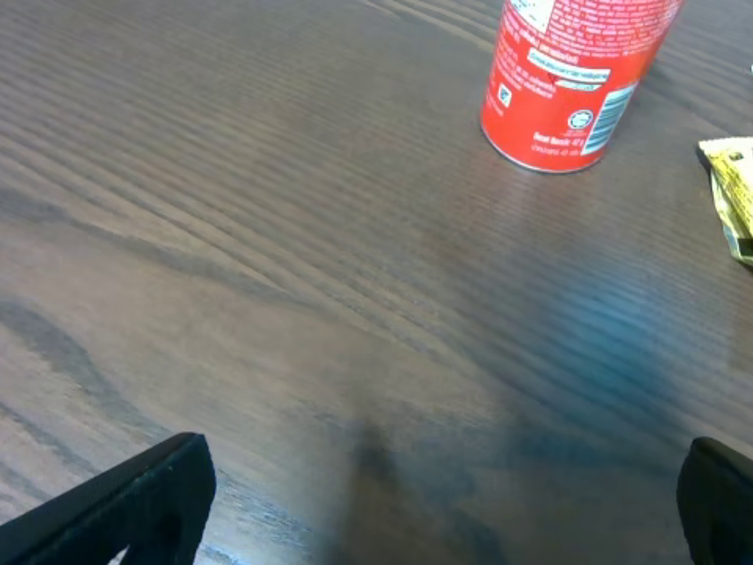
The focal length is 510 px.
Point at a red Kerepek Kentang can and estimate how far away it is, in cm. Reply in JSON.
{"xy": [576, 46], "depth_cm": 18.8}
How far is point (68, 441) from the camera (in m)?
0.167
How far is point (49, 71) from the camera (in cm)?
24.6
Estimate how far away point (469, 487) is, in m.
0.172
